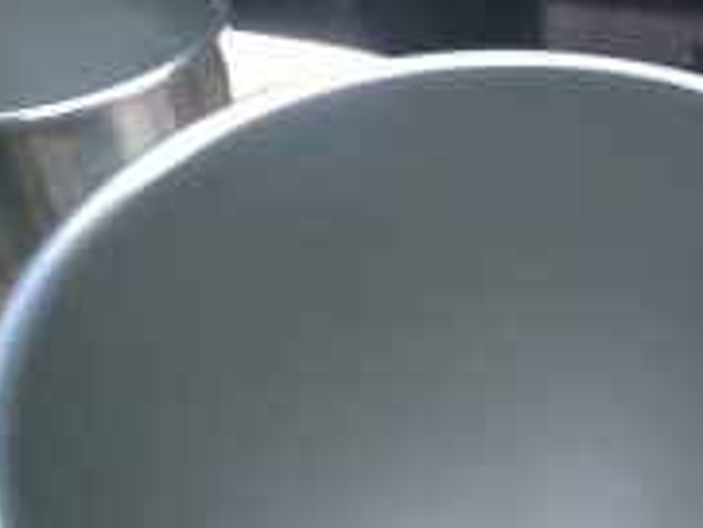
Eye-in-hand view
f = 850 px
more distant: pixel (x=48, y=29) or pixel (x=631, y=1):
pixel (x=631, y=1)
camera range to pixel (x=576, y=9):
1.071 m
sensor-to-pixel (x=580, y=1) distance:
1.062 m
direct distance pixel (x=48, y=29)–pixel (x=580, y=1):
0.963 m
